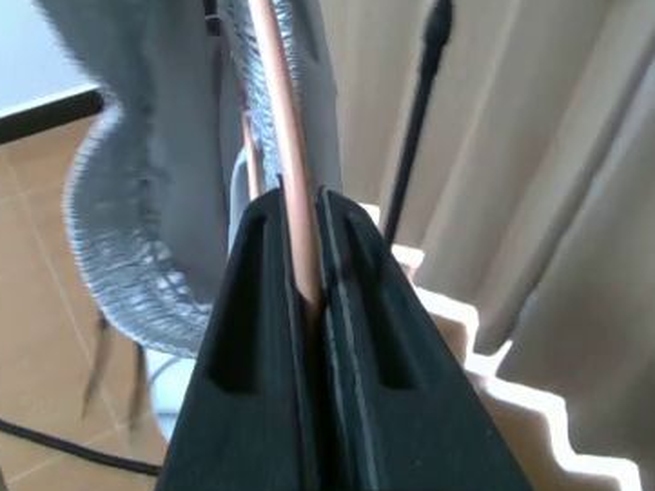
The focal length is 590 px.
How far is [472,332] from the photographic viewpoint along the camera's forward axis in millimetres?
1292

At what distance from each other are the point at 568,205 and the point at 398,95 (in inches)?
14.09

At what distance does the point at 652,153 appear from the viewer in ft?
2.686

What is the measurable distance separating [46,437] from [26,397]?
0.117 metres

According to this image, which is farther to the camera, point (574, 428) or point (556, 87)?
point (574, 428)

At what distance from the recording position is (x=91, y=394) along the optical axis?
1.205 meters

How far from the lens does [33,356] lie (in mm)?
1260

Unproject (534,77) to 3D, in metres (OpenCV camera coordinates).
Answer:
(0.291, -0.240, 0.872)

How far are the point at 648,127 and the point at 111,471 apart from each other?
105.7cm

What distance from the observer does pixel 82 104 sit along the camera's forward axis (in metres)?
1.794

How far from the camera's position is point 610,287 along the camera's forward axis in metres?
0.991

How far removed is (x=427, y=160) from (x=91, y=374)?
834 mm

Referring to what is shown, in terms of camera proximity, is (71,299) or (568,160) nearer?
(568,160)

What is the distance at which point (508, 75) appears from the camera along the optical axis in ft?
2.958

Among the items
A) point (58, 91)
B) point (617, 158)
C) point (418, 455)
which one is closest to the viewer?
point (418, 455)

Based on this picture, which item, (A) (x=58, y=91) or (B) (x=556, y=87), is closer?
(B) (x=556, y=87)

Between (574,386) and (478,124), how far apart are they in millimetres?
546

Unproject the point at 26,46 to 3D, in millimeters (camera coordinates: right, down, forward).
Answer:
(-879, -584, 1623)

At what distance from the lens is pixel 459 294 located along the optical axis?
1315 mm

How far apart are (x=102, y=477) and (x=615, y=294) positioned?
3.156ft

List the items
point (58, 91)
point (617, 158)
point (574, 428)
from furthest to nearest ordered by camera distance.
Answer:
point (58, 91), point (574, 428), point (617, 158)

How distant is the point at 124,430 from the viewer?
3.798 ft

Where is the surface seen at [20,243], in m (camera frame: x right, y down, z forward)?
(-0.804, -0.004, 1.469)
